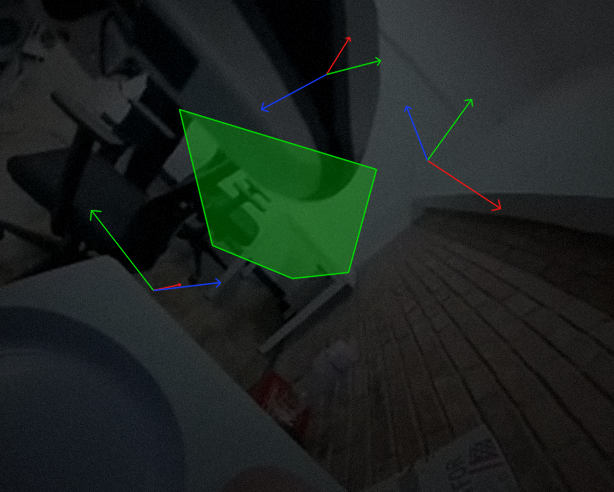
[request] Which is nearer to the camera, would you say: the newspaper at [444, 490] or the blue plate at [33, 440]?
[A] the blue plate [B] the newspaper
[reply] A
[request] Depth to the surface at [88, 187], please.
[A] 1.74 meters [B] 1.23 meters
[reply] B
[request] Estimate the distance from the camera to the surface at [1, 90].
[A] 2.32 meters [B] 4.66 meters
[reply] A
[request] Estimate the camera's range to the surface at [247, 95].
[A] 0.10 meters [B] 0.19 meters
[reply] A
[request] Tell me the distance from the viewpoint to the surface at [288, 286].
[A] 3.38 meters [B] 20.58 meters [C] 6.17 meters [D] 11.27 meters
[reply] A
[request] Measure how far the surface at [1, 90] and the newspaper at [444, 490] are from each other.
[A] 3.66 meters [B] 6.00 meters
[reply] A
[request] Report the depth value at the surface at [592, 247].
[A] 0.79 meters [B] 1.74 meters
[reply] A
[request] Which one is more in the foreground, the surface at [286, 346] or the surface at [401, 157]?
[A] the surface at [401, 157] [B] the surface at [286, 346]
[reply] B
